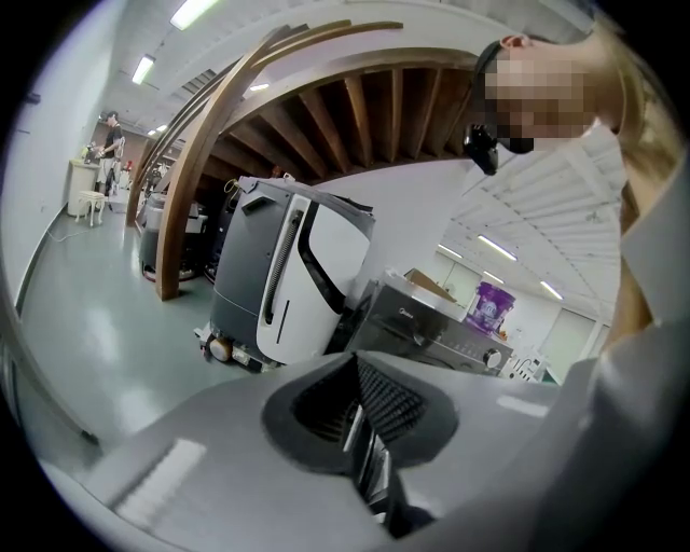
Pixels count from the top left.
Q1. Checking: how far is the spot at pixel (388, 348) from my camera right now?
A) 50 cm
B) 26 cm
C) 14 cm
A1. A

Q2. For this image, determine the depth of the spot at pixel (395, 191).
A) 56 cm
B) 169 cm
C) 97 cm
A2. B

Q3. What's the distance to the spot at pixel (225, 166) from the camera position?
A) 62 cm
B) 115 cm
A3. B

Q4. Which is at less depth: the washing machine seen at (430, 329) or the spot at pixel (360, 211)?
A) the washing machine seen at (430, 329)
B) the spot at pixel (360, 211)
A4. A

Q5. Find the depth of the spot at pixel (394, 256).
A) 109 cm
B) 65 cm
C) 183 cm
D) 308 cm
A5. C

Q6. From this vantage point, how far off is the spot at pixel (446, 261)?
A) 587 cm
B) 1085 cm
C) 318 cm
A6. A

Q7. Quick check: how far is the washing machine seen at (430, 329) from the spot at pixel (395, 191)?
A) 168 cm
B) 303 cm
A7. A

